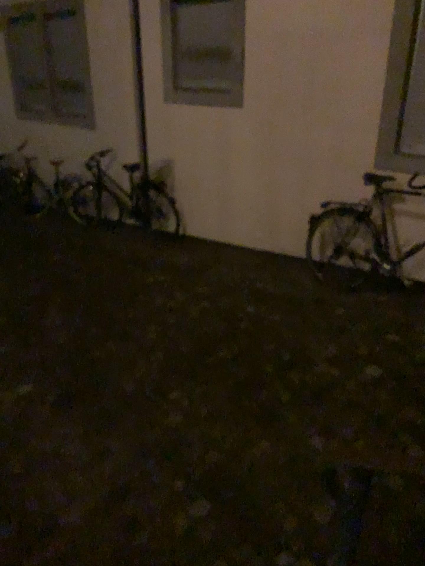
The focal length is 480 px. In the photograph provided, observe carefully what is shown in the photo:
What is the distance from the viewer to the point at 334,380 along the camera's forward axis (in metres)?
2.91

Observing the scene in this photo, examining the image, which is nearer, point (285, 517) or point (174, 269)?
point (285, 517)

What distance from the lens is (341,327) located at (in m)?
3.54

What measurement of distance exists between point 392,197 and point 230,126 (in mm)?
1793

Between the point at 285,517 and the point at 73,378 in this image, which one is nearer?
the point at 285,517

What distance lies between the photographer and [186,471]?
7.46ft

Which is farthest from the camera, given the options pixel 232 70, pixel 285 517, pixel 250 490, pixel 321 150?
pixel 232 70

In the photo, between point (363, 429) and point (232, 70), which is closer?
point (363, 429)

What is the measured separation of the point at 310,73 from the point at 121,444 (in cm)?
333

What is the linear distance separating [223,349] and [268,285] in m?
1.18

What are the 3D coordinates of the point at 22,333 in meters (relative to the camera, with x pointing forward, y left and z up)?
(3.72, 1.48, -0.45)

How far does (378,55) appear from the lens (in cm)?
366

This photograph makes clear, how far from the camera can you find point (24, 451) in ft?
8.08

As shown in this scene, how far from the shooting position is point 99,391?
2.94m

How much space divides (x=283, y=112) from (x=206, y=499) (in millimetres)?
3426

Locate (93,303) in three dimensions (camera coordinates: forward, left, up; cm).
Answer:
(422, 105, -23)

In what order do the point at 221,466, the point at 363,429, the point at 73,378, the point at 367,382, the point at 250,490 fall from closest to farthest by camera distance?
1. the point at 250,490
2. the point at 221,466
3. the point at 363,429
4. the point at 367,382
5. the point at 73,378

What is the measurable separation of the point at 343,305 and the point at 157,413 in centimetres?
189

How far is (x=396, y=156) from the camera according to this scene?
3852 millimetres

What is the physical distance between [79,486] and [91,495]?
0.28ft

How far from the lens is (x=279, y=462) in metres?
2.30

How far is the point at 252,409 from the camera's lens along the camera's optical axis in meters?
2.69

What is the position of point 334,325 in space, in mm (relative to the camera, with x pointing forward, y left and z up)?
(3578, -922, -363)
